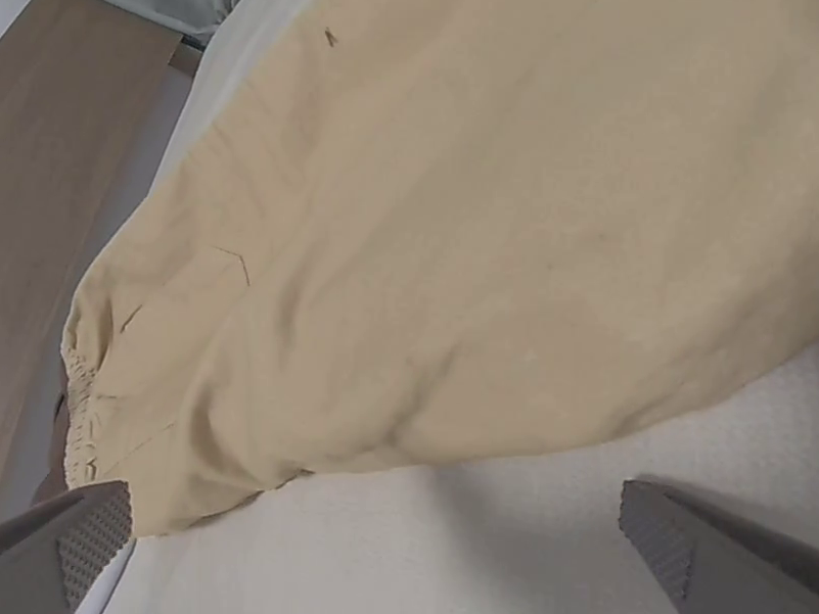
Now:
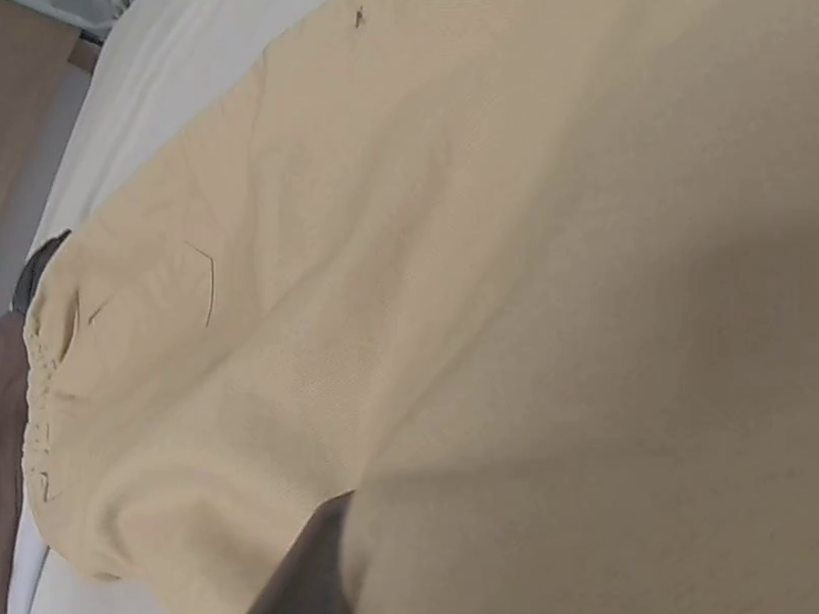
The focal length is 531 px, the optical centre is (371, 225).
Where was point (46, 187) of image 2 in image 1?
[141, 192]
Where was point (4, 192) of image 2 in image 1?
[100, 199]
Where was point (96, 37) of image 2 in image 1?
[198, 42]
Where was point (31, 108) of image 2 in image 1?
[130, 114]
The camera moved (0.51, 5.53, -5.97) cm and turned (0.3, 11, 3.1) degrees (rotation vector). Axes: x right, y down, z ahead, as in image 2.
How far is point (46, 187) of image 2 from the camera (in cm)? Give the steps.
Match in image 1: (141, 192)
Lens distortion: too large to triangulate
Estimated depth ≈ 105.4 cm
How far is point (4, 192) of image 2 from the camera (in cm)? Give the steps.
Match in image 1: (100, 199)
Lens distortion: too large to triangulate
Estimated depth ≈ 97.5 cm
